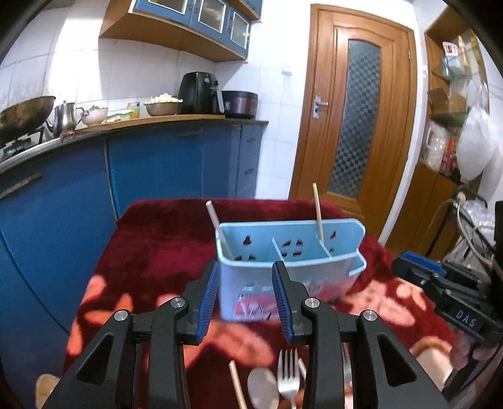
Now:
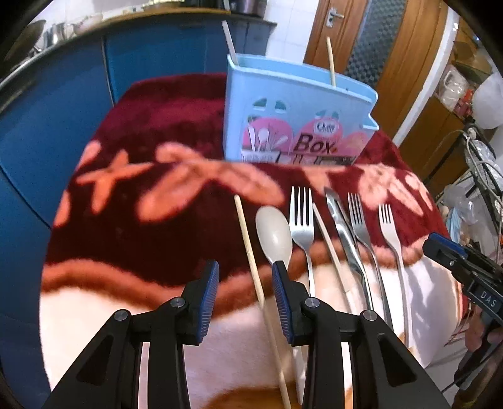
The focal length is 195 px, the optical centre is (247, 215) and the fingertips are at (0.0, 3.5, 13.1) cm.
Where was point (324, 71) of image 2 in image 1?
[311, 222]
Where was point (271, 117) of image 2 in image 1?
[259, 294]
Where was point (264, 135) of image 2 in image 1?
[254, 305]
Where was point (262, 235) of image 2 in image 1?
[252, 396]
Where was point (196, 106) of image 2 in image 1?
[192, 251]
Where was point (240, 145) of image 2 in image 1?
[234, 312]
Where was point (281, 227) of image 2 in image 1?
[270, 387]
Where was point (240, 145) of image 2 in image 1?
[233, 312]
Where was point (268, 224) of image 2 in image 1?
[258, 386]
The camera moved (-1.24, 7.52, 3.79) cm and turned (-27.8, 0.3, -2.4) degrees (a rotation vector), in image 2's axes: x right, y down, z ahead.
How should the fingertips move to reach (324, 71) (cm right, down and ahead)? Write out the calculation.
Match in image 1: (311, 222)
Lens distortion: too large to triangulate
Depth by eye: about 16.9 cm
Right of the camera: about 9.1 cm
Down from the camera: about -17.0 cm
Offset = (right, down, depth) - fingertips = (9.1, -17.0, 16.9) - (0.0, 3.5, 13.1) = (9.1, -20.5, 3.8) cm
If I closed now, would that point be between the fingertips? no
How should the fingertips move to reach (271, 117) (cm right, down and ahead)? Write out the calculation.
Match in image 1: (259, 294)
Lens distortion: too large to triangulate
Depth by eye: about 16.2 cm
Right of the camera: about 2.3 cm
Down from the camera: about -9.1 cm
Offset = (right, down, depth) - fingertips = (2.3, -9.1, 16.2) - (0.0, 3.5, 13.1) = (2.3, -12.6, 3.1) cm
If I closed now, would that point be between the fingertips? no
